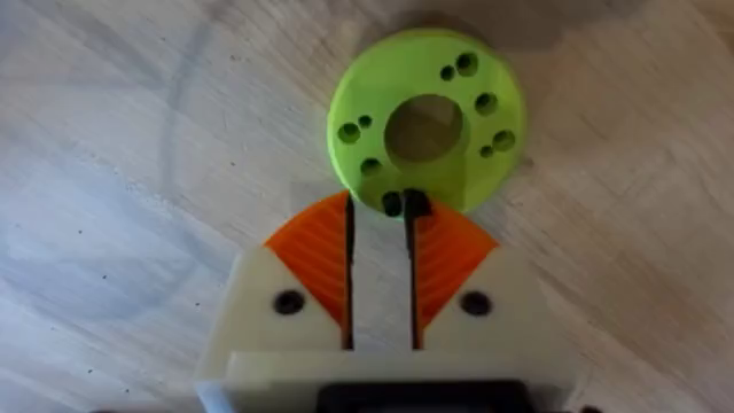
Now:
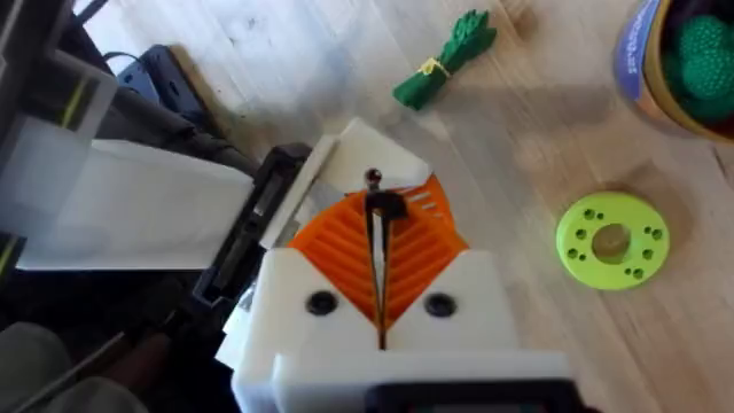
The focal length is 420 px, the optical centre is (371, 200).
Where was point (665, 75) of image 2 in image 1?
out of view
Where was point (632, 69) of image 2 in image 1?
out of view
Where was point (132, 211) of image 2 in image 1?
out of view
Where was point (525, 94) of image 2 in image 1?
out of view
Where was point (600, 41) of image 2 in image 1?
out of view
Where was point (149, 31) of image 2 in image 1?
out of view
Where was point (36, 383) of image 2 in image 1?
out of view
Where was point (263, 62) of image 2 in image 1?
out of view
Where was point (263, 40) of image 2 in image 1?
out of view
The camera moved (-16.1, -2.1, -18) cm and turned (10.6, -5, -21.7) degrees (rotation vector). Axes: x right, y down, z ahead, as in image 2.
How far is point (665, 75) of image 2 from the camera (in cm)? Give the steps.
In image 1: out of view, so can't triangulate
Depth ≈ 27.5 cm
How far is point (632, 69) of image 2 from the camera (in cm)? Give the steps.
In image 1: out of view, so can't triangulate
Depth ≈ 31.1 cm
